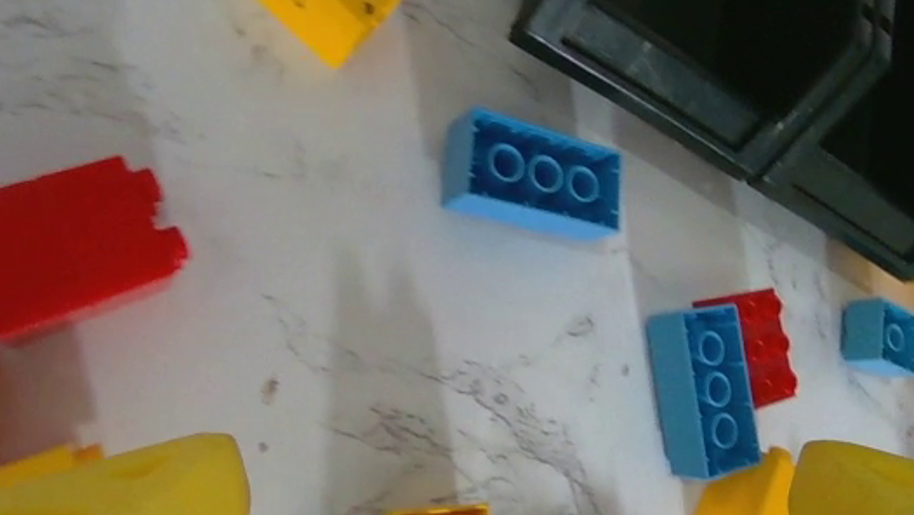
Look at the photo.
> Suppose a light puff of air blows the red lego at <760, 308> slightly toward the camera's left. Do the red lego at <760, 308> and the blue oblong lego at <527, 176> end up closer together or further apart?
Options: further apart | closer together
closer together
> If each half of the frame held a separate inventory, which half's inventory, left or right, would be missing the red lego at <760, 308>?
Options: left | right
left
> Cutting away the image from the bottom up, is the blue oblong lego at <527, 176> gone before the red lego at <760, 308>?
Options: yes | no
no
